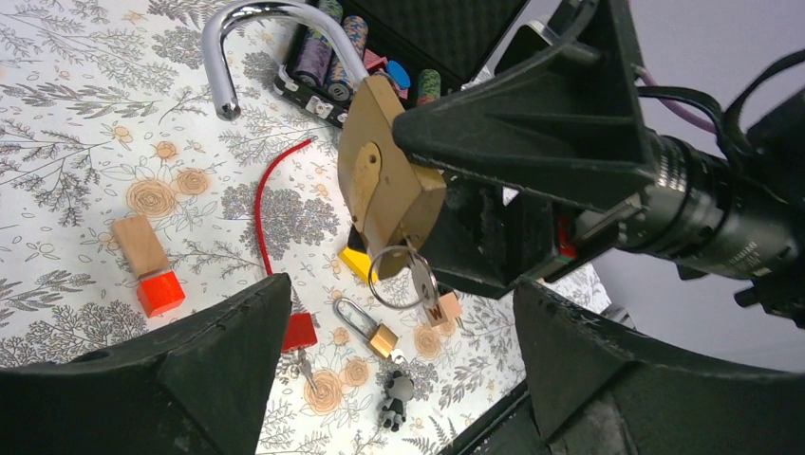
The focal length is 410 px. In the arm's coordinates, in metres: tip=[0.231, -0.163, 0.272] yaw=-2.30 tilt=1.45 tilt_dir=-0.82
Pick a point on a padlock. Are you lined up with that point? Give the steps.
Padlock: pixel (384, 175)
Going straight down, the gripper lands at: (211, 389)
Gap right in the image ≈ -0.019 m (measured parallel to the ground, though from here the point appears right of the landing spot)
Gap up in the image ≈ 0.029 m
Image right, in the arm's axes = (cos(yaw), sin(yaw)) = (cos(-2.30), sin(-2.30)) = (-0.666, -0.746)
Image up, in the arm's axes = (-sin(yaw), cos(yaw)) = (0.746, -0.666)
Move = gap right × image right + gap up × image up = -0.019 × (-0.666, -0.746) + 0.029 × (0.746, -0.666) = (0.034, -0.005) m
Target = tip + move = (0.231, -0.163) + (0.034, -0.005) = (0.265, -0.168) m
Length of the move = √(0.034² + (-0.005)²) = 0.034 m
Lined up (within 0.02 m)? 0.034 ≥ 0.02, so no
